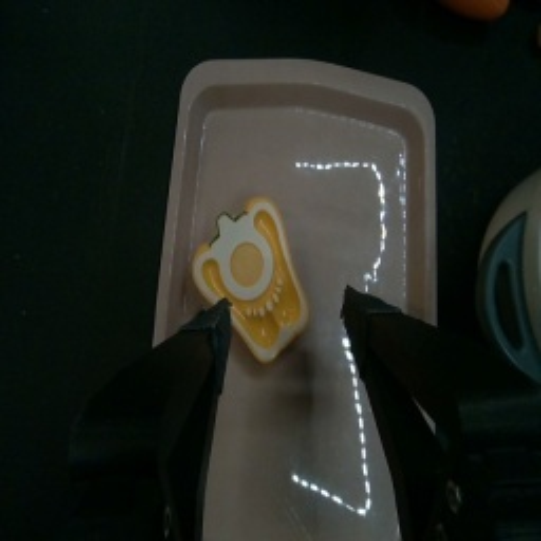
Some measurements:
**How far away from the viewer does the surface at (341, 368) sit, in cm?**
About 19.3 centimetres.

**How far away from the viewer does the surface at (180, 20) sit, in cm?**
Approximately 22.6 centimetres.

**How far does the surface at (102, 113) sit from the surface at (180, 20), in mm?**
About 72 millimetres.

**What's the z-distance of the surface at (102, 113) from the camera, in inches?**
8.3 inches from the camera.

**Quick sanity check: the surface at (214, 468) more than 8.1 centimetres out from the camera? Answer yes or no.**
Yes.

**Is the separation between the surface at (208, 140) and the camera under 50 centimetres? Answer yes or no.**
Yes.

